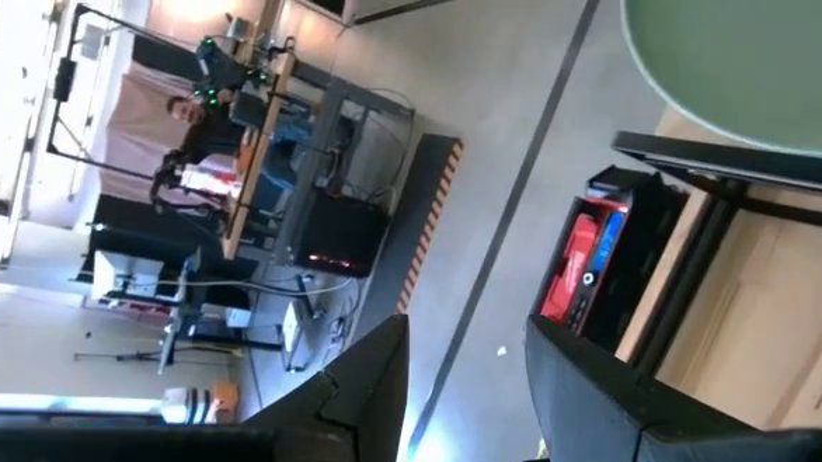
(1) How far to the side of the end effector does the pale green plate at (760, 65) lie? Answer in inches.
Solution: Right: 6.5 inches
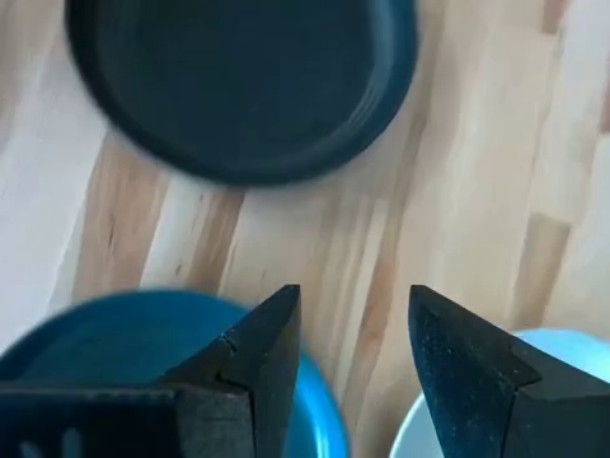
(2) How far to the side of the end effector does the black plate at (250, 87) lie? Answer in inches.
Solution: Left: 2.1 inches
